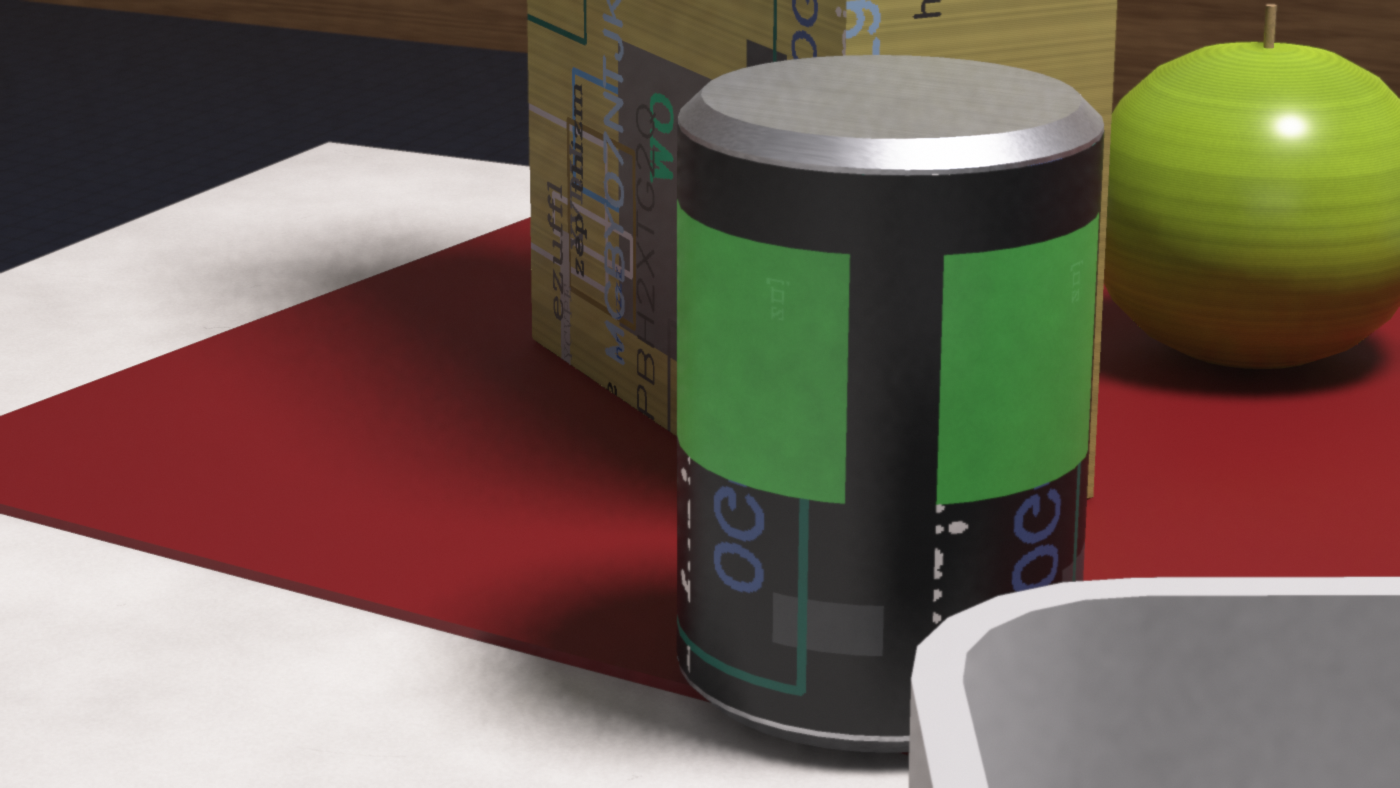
Operator: How wide is the can from the gripper's point of view, in mm? Format: JSON
Robot: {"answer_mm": 72}
Operator: What length does the can have, in mm? Format: JSON
Robot: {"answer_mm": 126}
Operator: Estimate how far from the lens the can is. Report lengths in mm. Format: JSON
Robot: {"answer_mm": 497}
